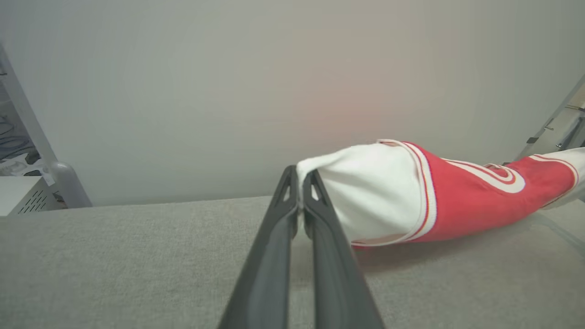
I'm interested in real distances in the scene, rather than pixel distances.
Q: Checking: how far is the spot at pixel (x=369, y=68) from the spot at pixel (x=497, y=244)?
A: I'd say 13.2 inches.
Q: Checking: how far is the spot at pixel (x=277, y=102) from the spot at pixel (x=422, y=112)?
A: I'd say 12.4 inches.
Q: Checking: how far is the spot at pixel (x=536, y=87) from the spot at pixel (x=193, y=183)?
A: I'd say 31.1 inches.
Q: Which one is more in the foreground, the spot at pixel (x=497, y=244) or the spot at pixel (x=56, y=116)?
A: The spot at pixel (x=497, y=244) sits closer.
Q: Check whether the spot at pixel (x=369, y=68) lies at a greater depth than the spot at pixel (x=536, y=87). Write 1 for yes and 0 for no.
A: 0
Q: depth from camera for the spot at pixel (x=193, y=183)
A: Approximately 18.2 inches.
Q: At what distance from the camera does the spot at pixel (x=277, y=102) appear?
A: Depth: 16.6 inches.
